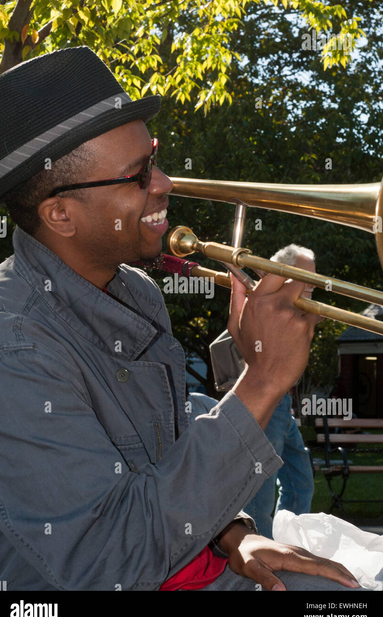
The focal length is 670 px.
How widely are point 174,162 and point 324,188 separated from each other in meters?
7.98

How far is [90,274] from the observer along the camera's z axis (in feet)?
6.23

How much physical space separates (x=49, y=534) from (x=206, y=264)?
8.37 m

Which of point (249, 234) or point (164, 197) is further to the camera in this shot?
point (249, 234)

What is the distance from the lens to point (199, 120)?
424 inches

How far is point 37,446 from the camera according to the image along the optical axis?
1.30 meters

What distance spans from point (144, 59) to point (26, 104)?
4.44m

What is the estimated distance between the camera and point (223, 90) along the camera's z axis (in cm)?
624

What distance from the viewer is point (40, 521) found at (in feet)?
4.18

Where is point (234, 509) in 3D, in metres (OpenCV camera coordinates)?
(0.09, 0.41, 1.38)

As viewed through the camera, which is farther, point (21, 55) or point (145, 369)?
point (21, 55)

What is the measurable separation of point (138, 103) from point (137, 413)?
80 cm

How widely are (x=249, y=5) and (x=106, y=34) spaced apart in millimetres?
8429

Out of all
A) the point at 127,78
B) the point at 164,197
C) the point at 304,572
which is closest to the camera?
the point at 304,572

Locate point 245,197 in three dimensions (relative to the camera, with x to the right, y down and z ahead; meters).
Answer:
(0.16, -0.33, 1.97)

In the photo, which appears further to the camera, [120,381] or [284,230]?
[284,230]

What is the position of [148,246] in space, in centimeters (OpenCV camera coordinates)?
(-12, -17, 187)

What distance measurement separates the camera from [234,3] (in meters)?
5.94

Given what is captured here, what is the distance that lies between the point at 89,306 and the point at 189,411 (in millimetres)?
460

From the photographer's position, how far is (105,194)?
5.91 feet

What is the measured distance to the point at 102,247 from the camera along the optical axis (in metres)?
1.83

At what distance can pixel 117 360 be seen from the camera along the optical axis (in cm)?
166

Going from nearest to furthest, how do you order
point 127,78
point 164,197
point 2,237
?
point 164,197 < point 127,78 < point 2,237
